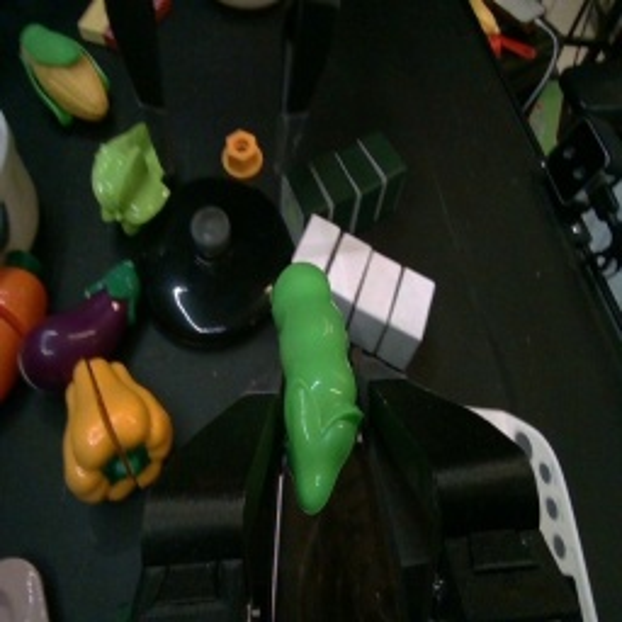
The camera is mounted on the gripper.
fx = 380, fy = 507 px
depth at the yellow pepper at pixel (110,421) - 19.6 cm
distant one of point (428,93), point (499,385) - point (428,93)
Distance (the eggplant at pixel (81,334), point (64,105)) - 16.8 cm
distance camera to point (202,363) - 27.2 cm
